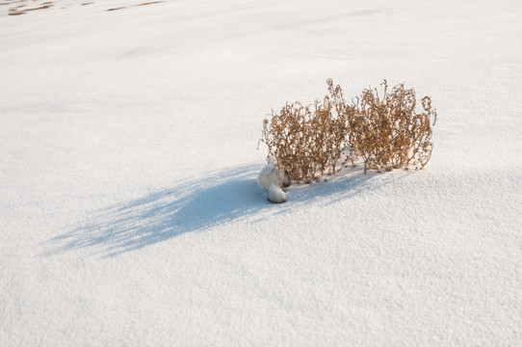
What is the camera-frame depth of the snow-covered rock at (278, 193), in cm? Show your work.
Opposite edges: (274, 184), (274, 203)
Actual size across the view ~ 12.2 cm
Size in pixels = 203 - 184 = 19 px
Focal length ~ 430 px
Depth = focal length * actual size / size in pixels = 430 * 12.2 / 19 = 276.1 cm
